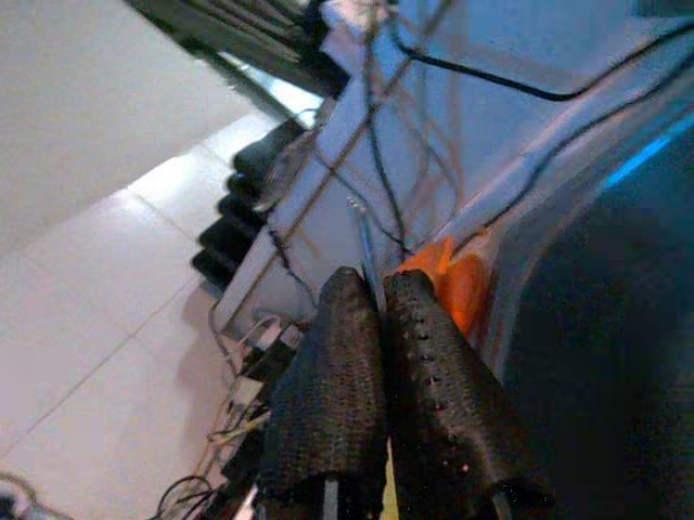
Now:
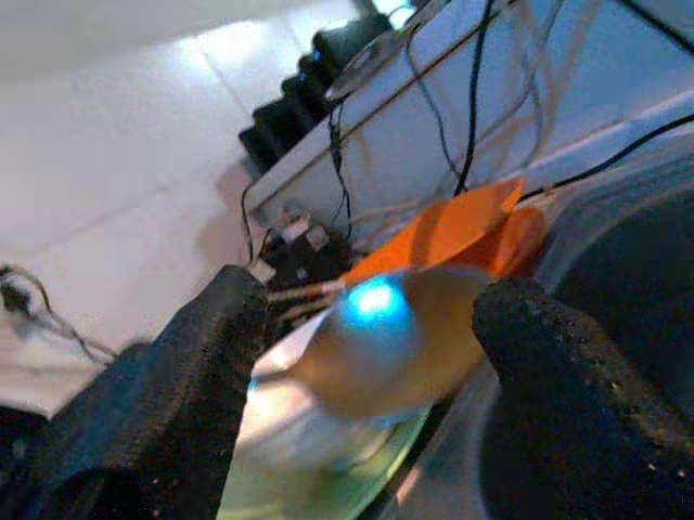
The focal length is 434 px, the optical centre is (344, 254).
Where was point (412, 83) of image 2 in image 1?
[329, 177]
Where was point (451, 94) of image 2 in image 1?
[367, 176]
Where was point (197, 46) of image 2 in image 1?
[127, 194]
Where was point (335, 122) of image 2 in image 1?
[273, 229]
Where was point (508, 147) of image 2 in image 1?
[432, 206]
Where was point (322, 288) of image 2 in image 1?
hidden
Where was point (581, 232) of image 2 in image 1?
[518, 266]
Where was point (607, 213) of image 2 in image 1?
[533, 242]
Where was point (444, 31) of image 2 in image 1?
[341, 128]
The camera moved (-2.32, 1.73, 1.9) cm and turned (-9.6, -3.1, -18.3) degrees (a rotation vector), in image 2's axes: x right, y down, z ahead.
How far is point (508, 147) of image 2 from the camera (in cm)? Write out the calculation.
Same point in image 1: (432, 206)
Lens distortion: small
With the camera's turn undone = (432, 206) rotated by (9.6, 3.1, 18.3) degrees = (482, 166)
Disparity in x = 482 − 508 = -26 px
Pixels from centre = 482 − 344 = 138 px
Depth = (focal length × move right − pixels from centre × move ahead) ÷ disparity = (434 × (-2.32) − 138 × 1.9) ÷ (-26) = (-1006.88 − 262.2) ÷ (-26) = -1269.08 ÷ (-26) = 48.8 cm
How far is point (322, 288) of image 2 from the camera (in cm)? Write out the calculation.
Same point in image 1: hidden, so can't triangulate
Depth by eye ≈ 41.9 cm
